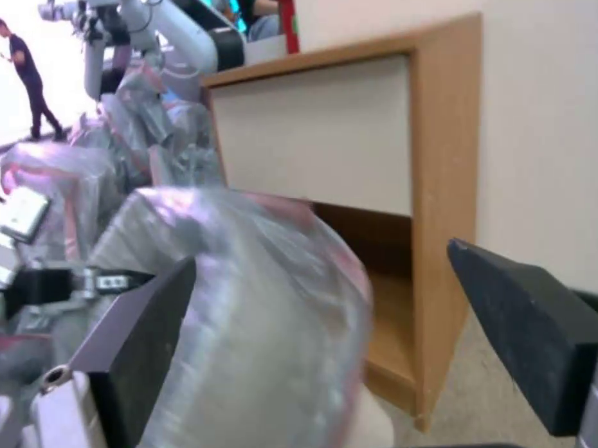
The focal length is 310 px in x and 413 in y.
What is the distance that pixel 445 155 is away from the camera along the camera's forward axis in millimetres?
470

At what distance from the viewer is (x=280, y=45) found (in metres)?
1.130

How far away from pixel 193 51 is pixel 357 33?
1039 mm

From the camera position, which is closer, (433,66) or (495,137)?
(433,66)

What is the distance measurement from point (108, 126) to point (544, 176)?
1199 mm

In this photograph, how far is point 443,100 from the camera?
1.434 feet

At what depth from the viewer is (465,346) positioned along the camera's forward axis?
24.36 inches

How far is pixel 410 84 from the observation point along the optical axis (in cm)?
36.3

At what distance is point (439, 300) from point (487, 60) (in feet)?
1.131

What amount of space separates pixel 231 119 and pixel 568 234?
653mm

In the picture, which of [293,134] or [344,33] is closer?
[293,134]

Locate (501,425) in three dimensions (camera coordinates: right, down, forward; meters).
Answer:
(0.325, 0.242, 0.494)

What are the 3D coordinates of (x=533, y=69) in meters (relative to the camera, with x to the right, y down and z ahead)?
(0.406, -0.202, 0.536)

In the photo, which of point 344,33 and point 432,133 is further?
point 344,33

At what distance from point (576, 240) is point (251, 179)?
0.621 metres

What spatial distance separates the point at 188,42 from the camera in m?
1.449

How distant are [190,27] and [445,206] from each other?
1373 millimetres

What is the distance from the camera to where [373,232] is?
85.6cm

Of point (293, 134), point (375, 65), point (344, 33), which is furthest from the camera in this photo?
point (344, 33)

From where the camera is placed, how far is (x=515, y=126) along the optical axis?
579 millimetres

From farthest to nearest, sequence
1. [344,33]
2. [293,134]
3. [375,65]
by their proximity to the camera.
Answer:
1. [344,33]
2. [293,134]
3. [375,65]

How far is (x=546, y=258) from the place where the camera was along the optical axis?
0.623 m

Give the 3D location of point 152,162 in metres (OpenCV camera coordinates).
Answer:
(-0.425, -0.134, 0.896)
